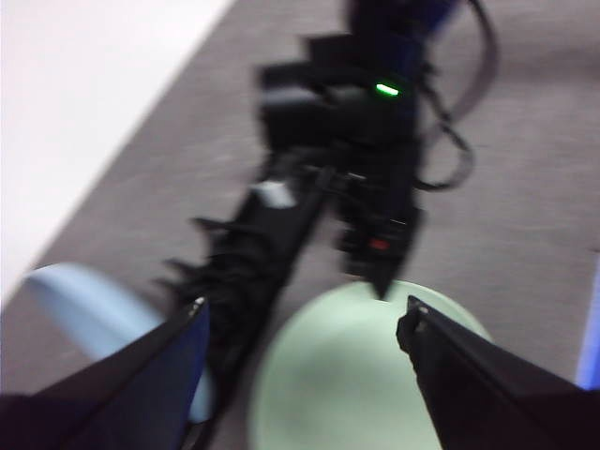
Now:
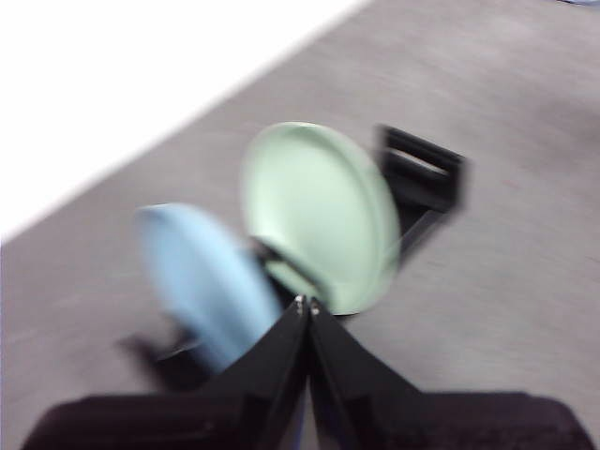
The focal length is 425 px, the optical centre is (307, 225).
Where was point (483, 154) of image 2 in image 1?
hidden
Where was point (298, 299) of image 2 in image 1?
on the gripper
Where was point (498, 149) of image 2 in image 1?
hidden
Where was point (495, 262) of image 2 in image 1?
hidden
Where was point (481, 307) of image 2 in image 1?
hidden
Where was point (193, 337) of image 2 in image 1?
hidden
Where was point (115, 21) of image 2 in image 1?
out of view
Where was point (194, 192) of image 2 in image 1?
[120, 244]
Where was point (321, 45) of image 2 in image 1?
[199, 59]
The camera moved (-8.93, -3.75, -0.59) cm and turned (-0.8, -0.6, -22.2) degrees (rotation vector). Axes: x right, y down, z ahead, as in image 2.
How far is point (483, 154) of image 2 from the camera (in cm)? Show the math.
Same point in image 1: hidden, so can't triangulate
Estimated depth ≈ 58.7 cm
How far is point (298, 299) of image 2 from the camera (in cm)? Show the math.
Same point in image 1: it moves with the camera, so can't triangulate
Estimated depth ≈ 13.1 cm
